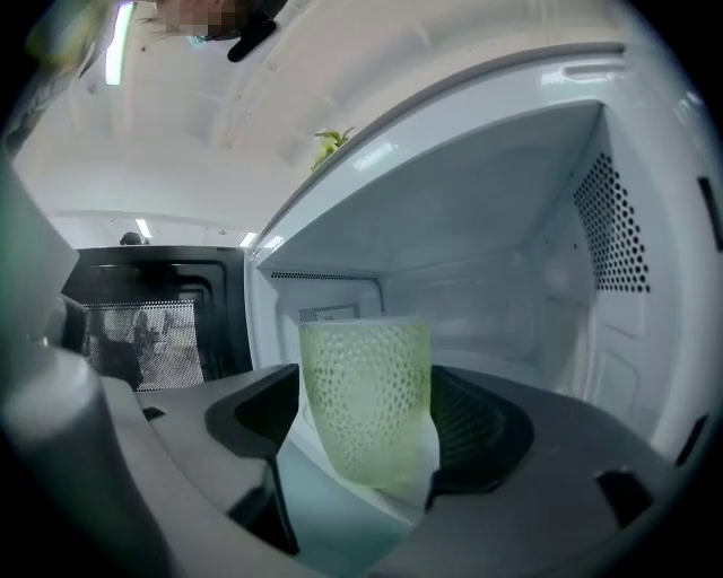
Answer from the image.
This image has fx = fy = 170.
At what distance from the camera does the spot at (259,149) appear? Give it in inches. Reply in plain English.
From the viewpoint of this photo, the spot at (259,149) is 84.9 inches away.
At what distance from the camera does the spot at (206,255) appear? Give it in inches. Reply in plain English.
From the viewpoint of this photo, the spot at (206,255) is 6.1 inches away.
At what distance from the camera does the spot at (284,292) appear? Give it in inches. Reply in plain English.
From the viewpoint of this photo, the spot at (284,292) is 8.3 inches away.
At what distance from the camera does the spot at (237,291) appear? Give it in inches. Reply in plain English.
From the viewpoint of this photo, the spot at (237,291) is 6.9 inches away.
